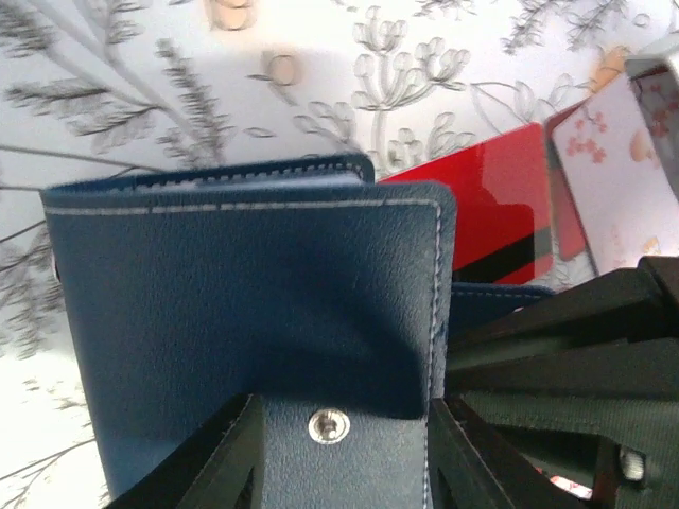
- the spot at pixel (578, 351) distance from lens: 10.3 cm
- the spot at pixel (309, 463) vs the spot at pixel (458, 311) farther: The spot at pixel (458, 311)
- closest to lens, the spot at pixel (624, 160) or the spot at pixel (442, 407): The spot at pixel (442, 407)
